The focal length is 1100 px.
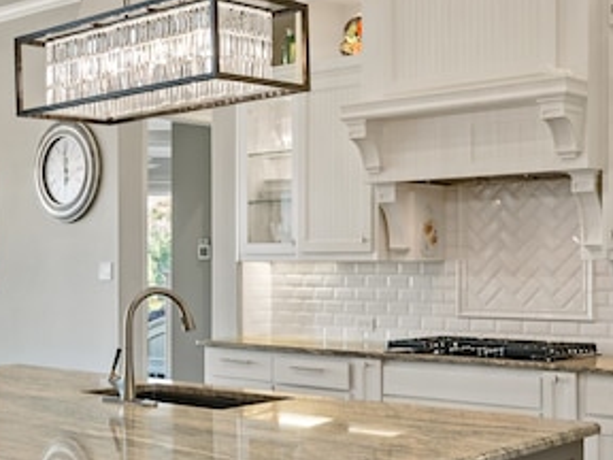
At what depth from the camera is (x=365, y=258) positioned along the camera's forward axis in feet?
18.5

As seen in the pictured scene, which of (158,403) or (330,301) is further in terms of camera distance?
(330,301)

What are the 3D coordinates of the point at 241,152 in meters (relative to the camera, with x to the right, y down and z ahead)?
(-0.36, -0.43, 6.11)

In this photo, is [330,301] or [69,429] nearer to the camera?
[69,429]

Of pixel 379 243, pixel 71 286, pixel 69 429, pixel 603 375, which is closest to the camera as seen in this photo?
pixel 69 429

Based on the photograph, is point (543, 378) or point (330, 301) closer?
point (543, 378)

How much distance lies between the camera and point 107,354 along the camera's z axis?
6984 mm

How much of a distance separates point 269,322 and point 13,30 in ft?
9.74

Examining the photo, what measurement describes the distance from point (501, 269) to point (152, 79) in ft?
8.80

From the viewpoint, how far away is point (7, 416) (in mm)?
3143

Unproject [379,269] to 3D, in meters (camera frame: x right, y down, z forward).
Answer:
(0.39, 0.21, 5.98)

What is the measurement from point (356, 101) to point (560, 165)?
1150 millimetres

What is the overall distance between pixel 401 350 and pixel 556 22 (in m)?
1.63

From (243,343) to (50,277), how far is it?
2.22 m

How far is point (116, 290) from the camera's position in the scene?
22.7 feet

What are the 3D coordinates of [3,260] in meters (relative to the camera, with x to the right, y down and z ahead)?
(-2.18, 0.22, 7.75)

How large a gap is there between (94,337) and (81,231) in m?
0.71

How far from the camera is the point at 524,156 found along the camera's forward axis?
4.92 metres

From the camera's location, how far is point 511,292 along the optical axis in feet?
17.9

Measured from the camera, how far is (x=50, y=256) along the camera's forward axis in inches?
292

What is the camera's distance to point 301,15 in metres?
3.50

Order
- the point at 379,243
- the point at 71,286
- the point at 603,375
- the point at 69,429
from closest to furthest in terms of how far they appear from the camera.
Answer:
the point at 69,429, the point at 603,375, the point at 379,243, the point at 71,286

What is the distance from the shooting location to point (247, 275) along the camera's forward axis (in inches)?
251
